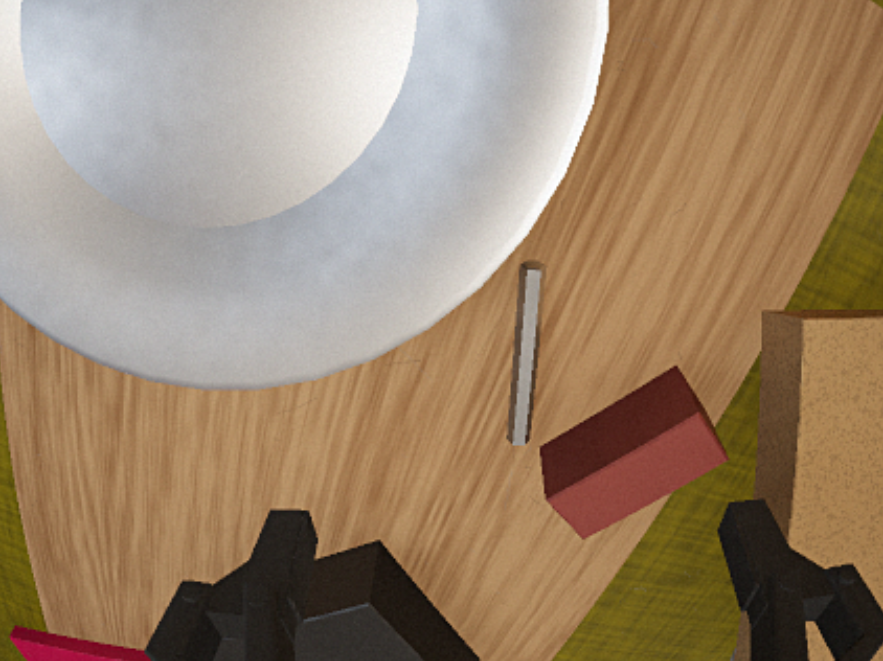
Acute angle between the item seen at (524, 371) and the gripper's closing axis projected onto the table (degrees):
87
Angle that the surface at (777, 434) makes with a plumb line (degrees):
0
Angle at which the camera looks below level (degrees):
62
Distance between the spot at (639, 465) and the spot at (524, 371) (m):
0.046
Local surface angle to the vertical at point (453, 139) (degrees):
67
